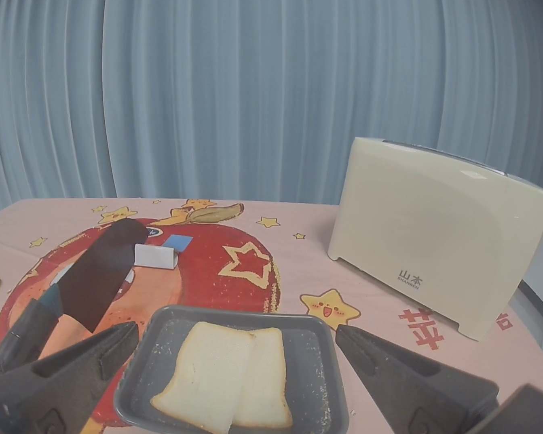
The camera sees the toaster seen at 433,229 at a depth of 18cm.
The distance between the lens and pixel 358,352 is 8cm.
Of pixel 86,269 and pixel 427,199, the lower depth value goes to pixel 86,269.
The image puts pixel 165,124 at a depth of 84cm.
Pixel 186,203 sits 42cm from the camera.
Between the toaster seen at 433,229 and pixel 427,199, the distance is 3cm.
